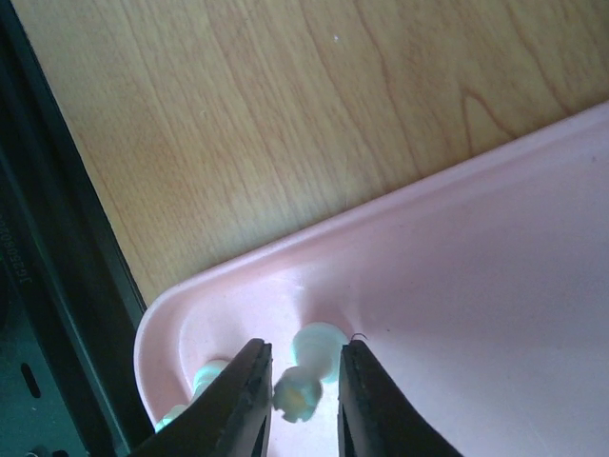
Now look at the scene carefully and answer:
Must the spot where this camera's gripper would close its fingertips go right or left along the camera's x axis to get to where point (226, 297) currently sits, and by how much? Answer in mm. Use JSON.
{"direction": "left", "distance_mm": 26}

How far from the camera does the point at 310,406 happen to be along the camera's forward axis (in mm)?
90

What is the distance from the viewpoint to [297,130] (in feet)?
0.345

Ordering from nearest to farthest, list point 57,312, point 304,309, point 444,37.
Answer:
point 444,37
point 304,309
point 57,312

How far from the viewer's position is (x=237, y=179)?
0.373 feet

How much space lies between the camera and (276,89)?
0.105 metres

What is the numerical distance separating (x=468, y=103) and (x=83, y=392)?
176 mm

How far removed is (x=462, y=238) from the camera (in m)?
0.094

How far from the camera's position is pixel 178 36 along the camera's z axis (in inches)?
4.40

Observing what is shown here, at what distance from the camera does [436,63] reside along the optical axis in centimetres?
9.1

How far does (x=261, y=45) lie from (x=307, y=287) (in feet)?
0.230

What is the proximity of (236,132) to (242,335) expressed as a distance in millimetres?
63

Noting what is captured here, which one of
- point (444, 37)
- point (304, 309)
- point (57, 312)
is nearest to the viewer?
point (444, 37)

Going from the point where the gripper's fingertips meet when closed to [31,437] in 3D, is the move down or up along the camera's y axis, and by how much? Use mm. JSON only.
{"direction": "down", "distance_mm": 56}

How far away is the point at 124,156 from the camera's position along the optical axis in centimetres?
12.6

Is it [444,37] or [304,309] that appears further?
[304,309]

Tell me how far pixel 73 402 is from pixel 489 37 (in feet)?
0.626

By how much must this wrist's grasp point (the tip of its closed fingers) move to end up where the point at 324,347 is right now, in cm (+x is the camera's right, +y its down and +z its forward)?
(0.4, 0.0, 0.8)

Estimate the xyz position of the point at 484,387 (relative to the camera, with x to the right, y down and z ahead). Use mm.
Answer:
(48, 43, 98)

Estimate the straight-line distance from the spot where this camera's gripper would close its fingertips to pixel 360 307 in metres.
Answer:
0.021

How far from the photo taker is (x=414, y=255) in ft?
0.322

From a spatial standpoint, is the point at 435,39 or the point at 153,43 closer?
the point at 435,39

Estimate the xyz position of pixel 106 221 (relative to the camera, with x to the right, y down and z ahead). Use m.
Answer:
(-0.073, -0.002, 0.135)

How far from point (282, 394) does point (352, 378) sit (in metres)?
0.023

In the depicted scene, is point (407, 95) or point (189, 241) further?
point (189, 241)

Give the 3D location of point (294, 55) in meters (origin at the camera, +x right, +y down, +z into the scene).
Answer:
(-0.003, -0.047, 0.102)

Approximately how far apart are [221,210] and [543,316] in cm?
9.3
